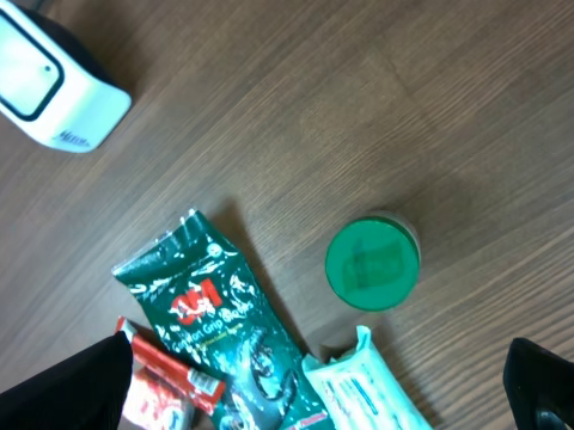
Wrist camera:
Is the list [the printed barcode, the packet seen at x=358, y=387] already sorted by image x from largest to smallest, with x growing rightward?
No.
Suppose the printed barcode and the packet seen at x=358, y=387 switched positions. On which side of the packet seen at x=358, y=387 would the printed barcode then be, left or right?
Right.
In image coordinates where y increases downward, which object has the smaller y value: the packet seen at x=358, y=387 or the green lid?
The green lid.
